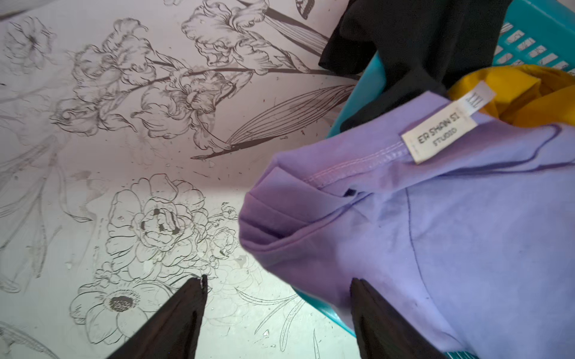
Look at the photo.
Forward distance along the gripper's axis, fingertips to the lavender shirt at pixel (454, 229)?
about 2.2 centimetres

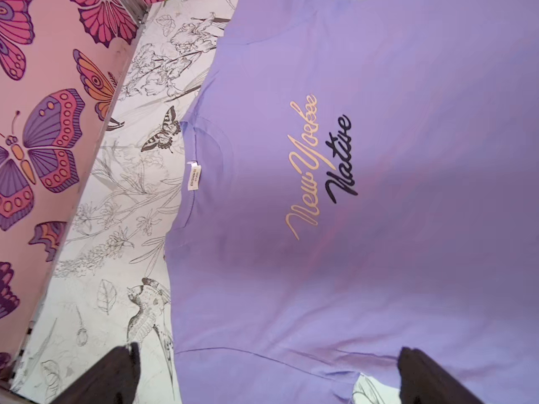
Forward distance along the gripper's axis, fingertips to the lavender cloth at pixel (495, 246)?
about 17.1 centimetres

